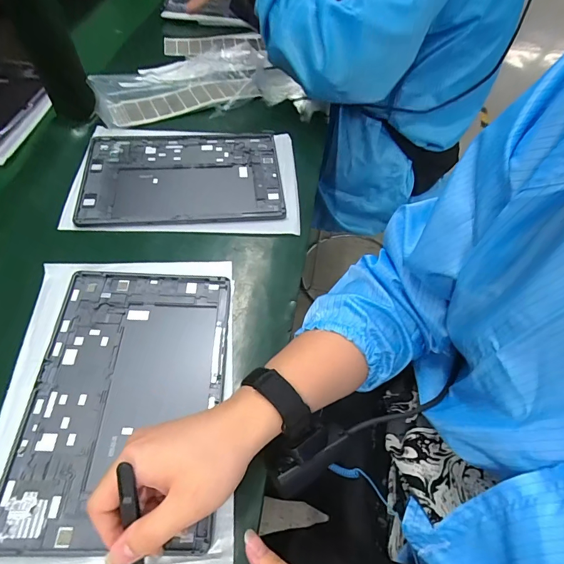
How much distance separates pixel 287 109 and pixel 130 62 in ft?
0.912

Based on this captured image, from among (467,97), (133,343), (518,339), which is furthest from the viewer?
(467,97)

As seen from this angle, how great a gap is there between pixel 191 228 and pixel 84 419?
242 millimetres

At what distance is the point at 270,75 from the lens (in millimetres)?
689

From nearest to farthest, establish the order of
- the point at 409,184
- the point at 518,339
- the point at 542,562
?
the point at 542,562 < the point at 518,339 < the point at 409,184

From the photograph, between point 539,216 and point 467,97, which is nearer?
point 539,216

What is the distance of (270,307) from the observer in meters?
0.414

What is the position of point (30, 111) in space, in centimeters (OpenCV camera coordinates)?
(-38.0, -25.6, 58.7)

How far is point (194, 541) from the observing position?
0.278 metres

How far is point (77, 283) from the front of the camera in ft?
1.330

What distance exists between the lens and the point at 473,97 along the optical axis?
71.4 centimetres

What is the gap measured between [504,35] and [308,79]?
347 mm

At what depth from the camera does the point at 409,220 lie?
35.7 cm

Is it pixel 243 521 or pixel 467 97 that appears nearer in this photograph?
pixel 243 521

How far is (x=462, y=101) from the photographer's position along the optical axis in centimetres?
71.7

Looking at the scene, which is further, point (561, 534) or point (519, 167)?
point (519, 167)

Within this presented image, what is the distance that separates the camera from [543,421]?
203mm

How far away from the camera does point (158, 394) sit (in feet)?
1.136

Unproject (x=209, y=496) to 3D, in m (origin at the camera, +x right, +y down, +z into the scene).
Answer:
(-0.047, 0.139, 0.240)

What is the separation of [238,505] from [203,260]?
0.257 meters

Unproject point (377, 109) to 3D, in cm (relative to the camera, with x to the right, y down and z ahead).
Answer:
(17.5, -31.4, 72.2)

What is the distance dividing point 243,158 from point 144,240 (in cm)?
19.3

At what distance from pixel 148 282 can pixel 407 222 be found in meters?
0.274
